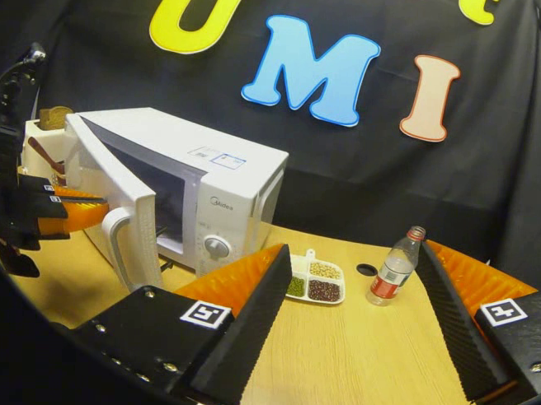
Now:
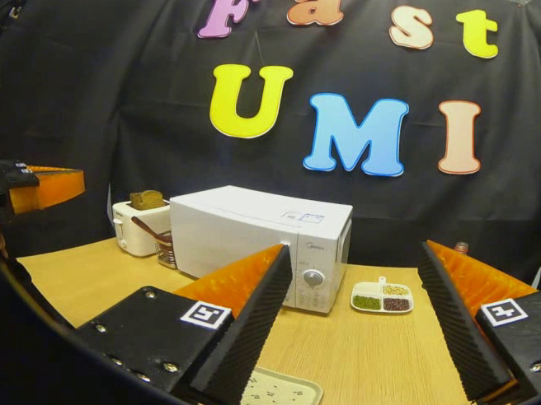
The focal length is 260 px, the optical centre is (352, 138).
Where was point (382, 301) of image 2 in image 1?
[307, 284]
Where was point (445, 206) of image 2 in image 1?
[397, 174]
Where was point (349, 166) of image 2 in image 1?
[295, 104]
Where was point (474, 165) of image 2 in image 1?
[440, 133]
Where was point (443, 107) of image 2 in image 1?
[419, 60]
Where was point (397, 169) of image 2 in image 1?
[351, 119]
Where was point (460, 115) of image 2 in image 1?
[436, 74]
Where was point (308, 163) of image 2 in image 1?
[246, 92]
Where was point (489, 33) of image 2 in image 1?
[489, 1]
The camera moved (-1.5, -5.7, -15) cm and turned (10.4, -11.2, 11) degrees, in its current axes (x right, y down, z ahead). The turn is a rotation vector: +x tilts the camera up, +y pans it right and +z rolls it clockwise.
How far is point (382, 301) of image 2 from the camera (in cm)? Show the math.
In image 1: (307, 284)
Lens distortion: too large to triangulate
Depth by eye ≈ 50.8 cm
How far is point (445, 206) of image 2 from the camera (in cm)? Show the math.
In image 1: (397, 174)
Lens distortion: too large to triangulate
Depth by eye ≈ 83.5 cm
